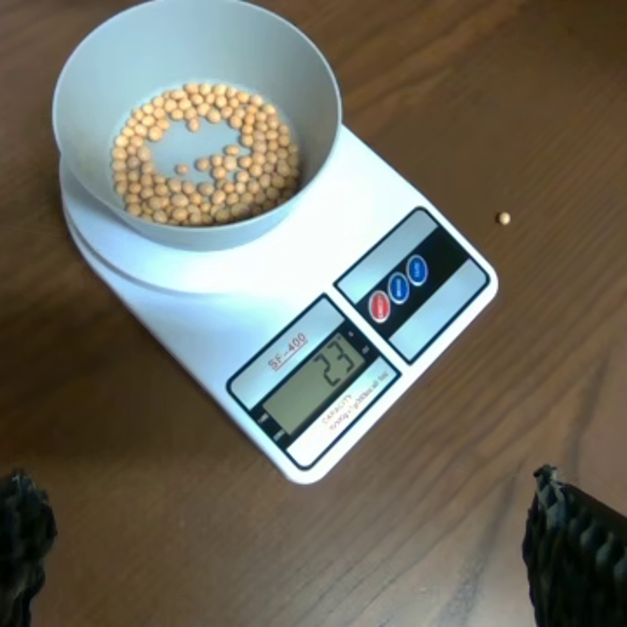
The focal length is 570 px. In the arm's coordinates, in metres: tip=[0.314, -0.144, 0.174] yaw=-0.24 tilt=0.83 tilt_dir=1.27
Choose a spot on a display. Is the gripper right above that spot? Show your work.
Display: at (330, 368)
Where the gripper would land: (263, 525)
Error right in the image ≈ 0.029 m
Error up in the image ≈ 0.070 m
Image right, in the arm's axes = (cos(yaw), sin(yaw)) = (cos(-0.24), sin(-0.24)) = (0.971, -0.238)
Image up, in the arm's axes = (-sin(yaw), cos(yaw)) = (0.238, 0.971)
Move = error right * image right + error up * image up = 0.029 * (0.971, -0.238) + 0.070 * (0.238, 0.971) = (0.045, 0.061) m
New position = tip + move = (0.314, -0.144) + (0.045, 0.061) = (0.359, -0.083) m
Distance to move = sqrt(0.045^2 + 0.061^2) = 0.076 m
Lined up (within 0.02 m)? 0.076 >= 0.02, so no
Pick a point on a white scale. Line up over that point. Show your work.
White scale: at (307, 319)
Where the gripper would land: (263, 525)
Error right in the image ≈ 0.017 m
Error up in the image ≈ 0.093 m
Image right, in the arm's axes = (cos(yaw), sin(yaw)) = (cos(-0.24), sin(-0.24)) = (0.971, -0.238)
Image up, in the arm's axes = (-sin(yaw), cos(yaw)) = (0.238, 0.971)
Move = error right * image right + error up * image up = 0.017 * (0.971, -0.238) + 0.093 * (0.238, 0.971) = (0.039, 0.086) m
New position = tip + move = (0.314, -0.144) + (0.039, 0.086) = (0.353, -0.058) m
Distance to move = sqrt(0.039^2 + 0.086^2) = 0.094 m
Lined up before moving (within 0.02 m)? 0.094 >= 0.02, so no
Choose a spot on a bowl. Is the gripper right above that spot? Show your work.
Bowl: at (171, 44)
Where the gripper would land: (263, 525)
Error right in the image ≈ -0.052 m
Error up in the image ≈ 0.213 m
Image right, in the arm's axes = (cos(yaw), sin(yaw)) = (cos(-0.24), sin(-0.24)) = (0.971, -0.238)
Image up, in the arm's axes = (-sin(yaw), cos(yaw)) = (0.238, 0.971)
Move = error right * image right + error up * image up = -0.052 * (0.971, -0.238) + 0.213 * (0.238, 0.971) = (0.000, 0.219) m
New position = tip + move = (0.314, -0.144) + (0.000, 0.219) = (0.314, 0.075) m
Distance to move = sqrt(0.000^2 + 0.219^2) = 0.219 m
Lined up (within 0.02 m)? 0.219 >= 0.02, so no
